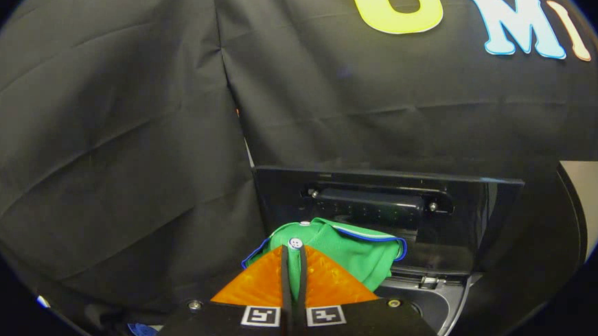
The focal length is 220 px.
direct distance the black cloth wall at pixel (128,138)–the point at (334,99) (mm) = 665
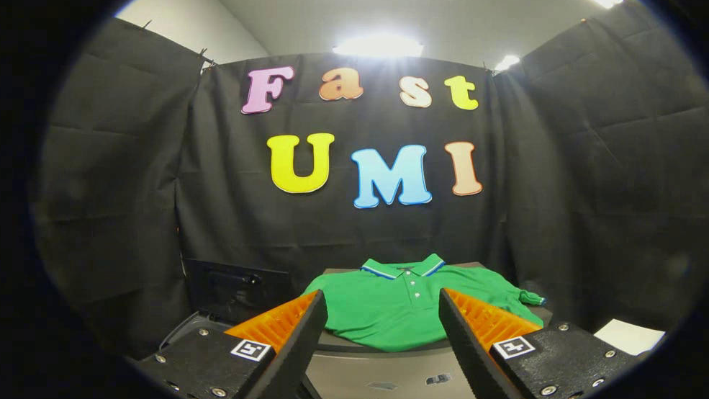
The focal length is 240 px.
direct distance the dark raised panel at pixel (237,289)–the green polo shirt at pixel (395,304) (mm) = 421
